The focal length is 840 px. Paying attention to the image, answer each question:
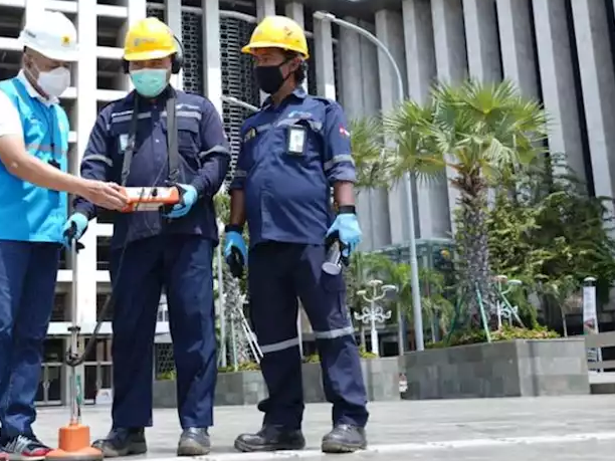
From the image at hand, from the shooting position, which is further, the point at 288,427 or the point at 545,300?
the point at 545,300

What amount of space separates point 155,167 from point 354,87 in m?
57.4

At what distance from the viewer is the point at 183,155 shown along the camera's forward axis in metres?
4.33

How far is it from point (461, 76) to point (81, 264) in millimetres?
26724

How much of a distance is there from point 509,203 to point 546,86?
9164 mm

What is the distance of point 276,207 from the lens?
4241mm

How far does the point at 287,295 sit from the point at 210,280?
43cm

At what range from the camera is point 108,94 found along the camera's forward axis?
45.6 meters

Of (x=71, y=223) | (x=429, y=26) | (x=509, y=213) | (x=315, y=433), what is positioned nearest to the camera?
(x=71, y=223)

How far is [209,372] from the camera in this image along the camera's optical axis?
4.20m

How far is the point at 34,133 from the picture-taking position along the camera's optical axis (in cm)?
416

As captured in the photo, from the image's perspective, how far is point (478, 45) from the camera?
177 feet

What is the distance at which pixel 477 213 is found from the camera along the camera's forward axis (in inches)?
681

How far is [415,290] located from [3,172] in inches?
725

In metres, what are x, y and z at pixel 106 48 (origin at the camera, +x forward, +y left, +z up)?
(46.67, 11.40, 10.29)

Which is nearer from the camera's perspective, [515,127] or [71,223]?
[71,223]

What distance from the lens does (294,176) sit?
4312mm

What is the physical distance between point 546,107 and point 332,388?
47.7 m

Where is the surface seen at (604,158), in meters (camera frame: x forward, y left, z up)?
(48.03, -16.50, 4.05)

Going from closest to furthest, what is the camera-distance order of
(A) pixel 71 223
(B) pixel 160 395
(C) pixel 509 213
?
(A) pixel 71 223 < (B) pixel 160 395 < (C) pixel 509 213

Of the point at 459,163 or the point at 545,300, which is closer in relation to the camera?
the point at 459,163

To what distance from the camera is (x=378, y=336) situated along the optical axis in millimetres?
59834

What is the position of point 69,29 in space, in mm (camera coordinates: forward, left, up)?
(4214, 1218, 1030)
